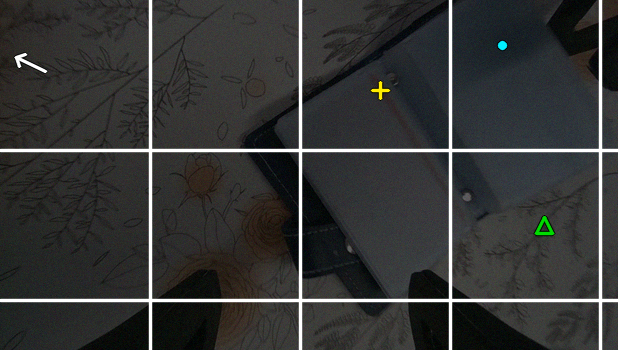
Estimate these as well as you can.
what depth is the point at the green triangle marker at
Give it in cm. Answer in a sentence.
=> The depth is 17.7 cm.
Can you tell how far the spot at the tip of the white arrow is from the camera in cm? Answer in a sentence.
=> The camera is 12.8 cm from the spot at the tip of the white arrow.
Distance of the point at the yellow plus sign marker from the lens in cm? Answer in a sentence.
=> I'd estimate 15.1 cm.
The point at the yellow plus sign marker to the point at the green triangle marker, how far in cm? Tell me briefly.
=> Estimated: 12.3 cm.
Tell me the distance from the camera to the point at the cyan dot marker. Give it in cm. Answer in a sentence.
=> That's 14.2 cm.
